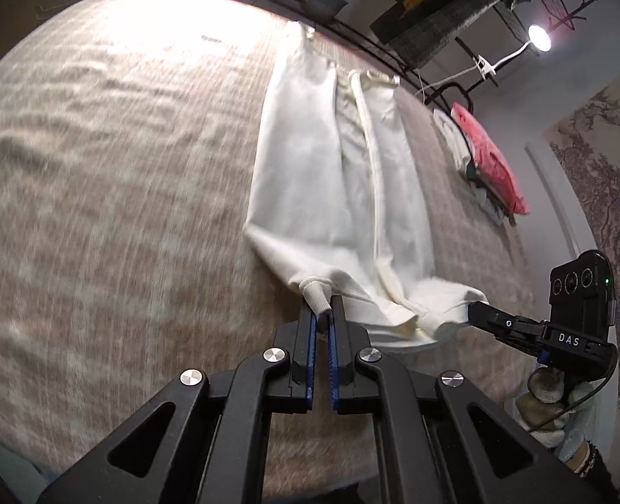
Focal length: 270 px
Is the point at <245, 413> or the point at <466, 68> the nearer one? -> The point at <245, 413>.
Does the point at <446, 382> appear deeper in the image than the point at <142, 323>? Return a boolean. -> False
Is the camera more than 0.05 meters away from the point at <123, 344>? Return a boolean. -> True
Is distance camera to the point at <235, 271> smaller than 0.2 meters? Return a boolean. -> True
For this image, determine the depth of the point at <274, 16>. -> 0.356 meters.
